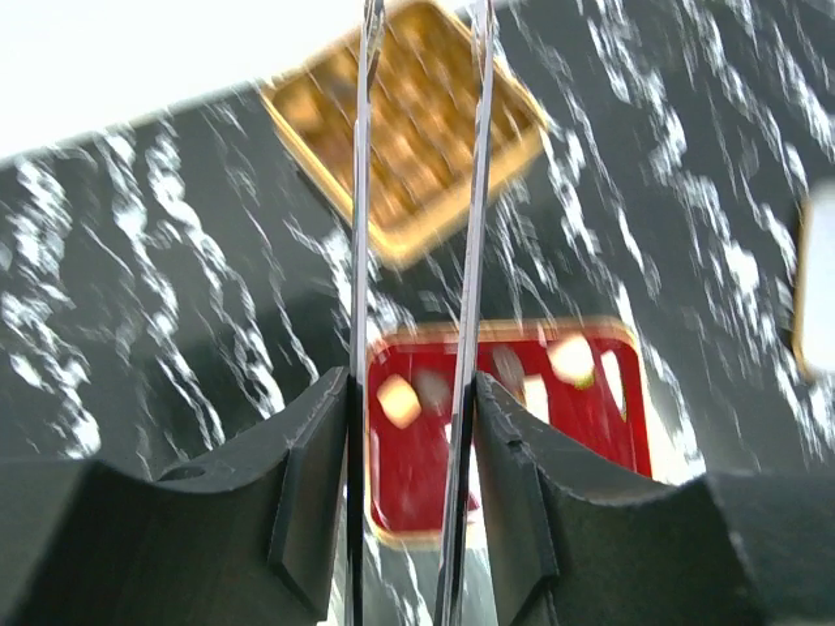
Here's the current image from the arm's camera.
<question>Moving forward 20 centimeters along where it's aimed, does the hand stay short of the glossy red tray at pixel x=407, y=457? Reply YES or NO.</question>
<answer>NO.</answer>
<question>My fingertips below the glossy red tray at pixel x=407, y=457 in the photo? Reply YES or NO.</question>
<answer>NO.</answer>
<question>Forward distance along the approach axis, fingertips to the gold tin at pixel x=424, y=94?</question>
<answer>0.376 meters.</answer>
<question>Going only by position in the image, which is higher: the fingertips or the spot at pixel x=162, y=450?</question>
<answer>The fingertips.</answer>
